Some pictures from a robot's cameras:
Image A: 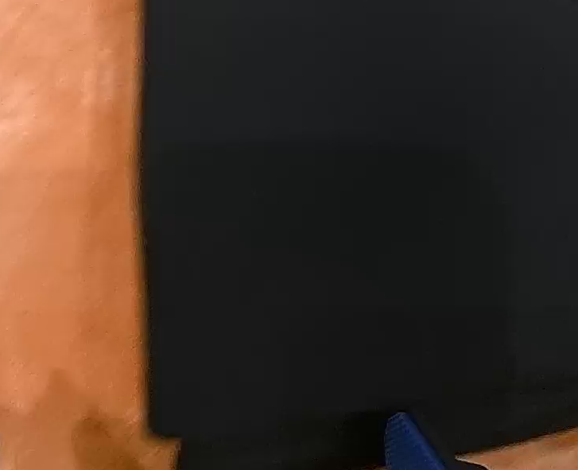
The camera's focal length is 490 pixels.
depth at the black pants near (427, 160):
14.8 cm.
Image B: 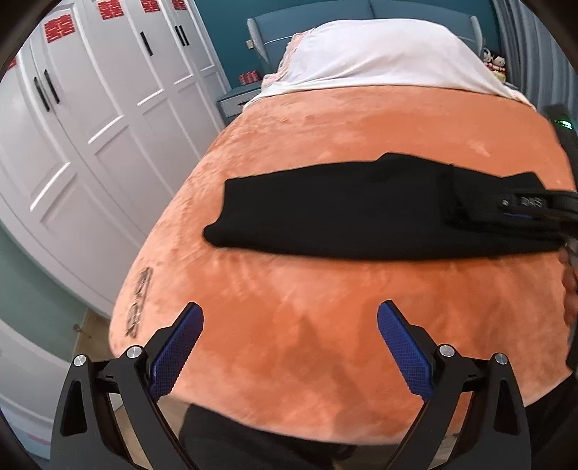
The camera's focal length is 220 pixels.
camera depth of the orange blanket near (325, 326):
23.0 cm.
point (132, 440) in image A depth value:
13.0 cm.
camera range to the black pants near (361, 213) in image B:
30.7 cm.
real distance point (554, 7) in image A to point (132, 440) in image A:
22.8 cm.
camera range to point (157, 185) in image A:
13.7 cm.
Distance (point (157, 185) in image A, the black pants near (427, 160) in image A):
8.2 cm.
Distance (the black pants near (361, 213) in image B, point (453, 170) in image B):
21.3 cm.
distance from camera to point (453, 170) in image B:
31.0 cm.
